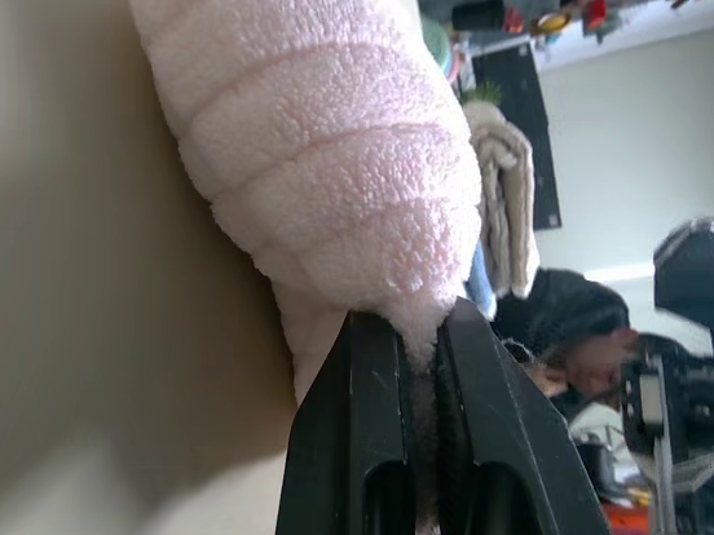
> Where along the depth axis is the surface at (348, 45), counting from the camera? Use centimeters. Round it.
8
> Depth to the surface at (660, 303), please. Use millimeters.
220
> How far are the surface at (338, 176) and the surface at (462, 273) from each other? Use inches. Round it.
1
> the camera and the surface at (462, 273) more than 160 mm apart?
No.
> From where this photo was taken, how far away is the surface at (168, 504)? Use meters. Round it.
0.08
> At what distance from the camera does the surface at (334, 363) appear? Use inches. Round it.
3
